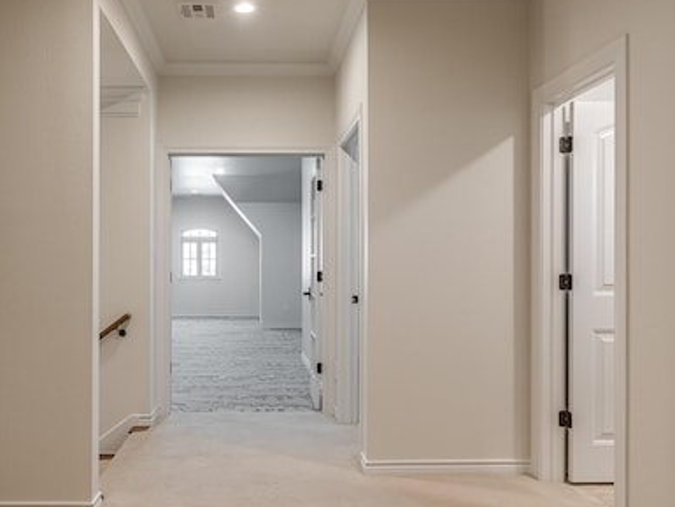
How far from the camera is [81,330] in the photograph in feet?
9.29

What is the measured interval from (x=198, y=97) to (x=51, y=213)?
7.38ft

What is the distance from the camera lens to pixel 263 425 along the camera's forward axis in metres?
4.71

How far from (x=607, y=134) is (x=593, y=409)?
136cm

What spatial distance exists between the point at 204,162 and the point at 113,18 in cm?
585

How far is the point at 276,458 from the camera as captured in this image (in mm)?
3862

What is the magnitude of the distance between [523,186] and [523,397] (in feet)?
3.58

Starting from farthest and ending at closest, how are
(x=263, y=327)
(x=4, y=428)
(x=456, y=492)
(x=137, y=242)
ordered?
(x=263, y=327), (x=137, y=242), (x=456, y=492), (x=4, y=428)

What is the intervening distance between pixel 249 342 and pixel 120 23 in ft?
22.2

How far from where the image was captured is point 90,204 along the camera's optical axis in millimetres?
2843

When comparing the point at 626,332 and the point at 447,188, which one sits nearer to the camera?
the point at 626,332

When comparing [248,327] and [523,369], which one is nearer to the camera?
[523,369]

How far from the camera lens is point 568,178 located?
3.58m

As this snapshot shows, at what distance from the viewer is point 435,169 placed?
366cm

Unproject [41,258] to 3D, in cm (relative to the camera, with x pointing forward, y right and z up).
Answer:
(281, -127, -2)

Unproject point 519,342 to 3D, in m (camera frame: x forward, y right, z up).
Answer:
(3.69, 0.93, -0.47)

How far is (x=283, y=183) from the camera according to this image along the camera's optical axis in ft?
33.7

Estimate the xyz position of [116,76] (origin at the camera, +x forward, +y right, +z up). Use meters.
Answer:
(4.15, -1.38, 1.10)

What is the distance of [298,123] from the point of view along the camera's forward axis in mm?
4941

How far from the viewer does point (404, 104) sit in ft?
12.0

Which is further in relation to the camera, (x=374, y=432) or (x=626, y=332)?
(x=374, y=432)

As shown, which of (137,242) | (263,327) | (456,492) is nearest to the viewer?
(456,492)

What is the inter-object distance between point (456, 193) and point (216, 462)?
1.96 metres
